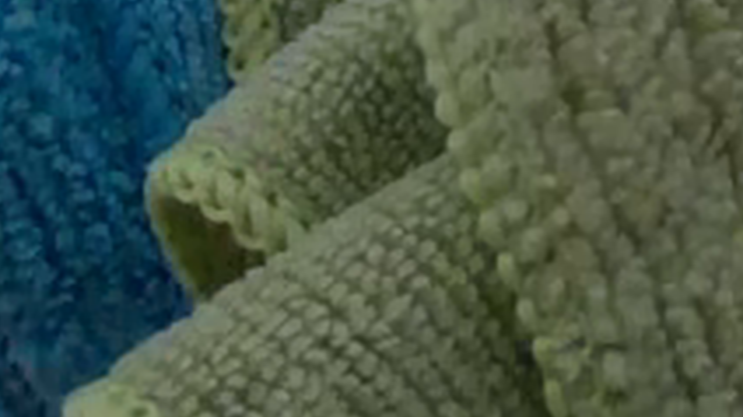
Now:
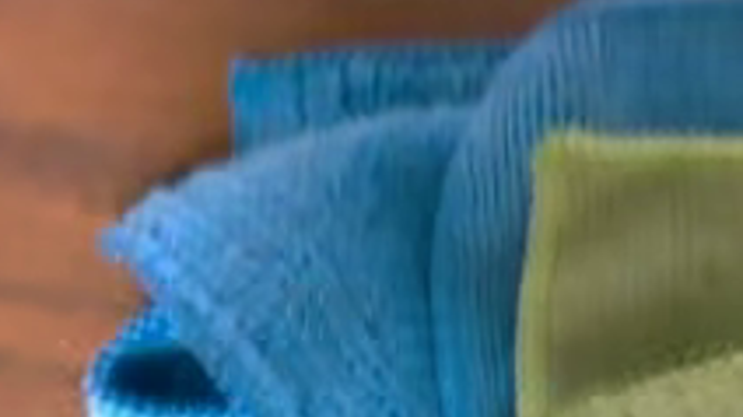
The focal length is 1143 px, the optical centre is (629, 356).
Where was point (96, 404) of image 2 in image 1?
out of view
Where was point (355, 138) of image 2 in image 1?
out of view
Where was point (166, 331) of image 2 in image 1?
out of view
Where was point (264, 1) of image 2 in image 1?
out of view
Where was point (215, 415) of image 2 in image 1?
out of view
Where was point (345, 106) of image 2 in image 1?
out of view
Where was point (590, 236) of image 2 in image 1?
out of view
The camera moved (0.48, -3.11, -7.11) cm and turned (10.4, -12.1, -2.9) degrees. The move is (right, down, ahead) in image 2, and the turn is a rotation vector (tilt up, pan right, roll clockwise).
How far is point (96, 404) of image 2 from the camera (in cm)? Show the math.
In image 1: out of view, so can't triangulate
Estimated depth ~ 17.3 cm
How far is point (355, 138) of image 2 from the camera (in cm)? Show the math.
In image 1: out of view, so can't triangulate
Estimated depth ~ 18.1 cm
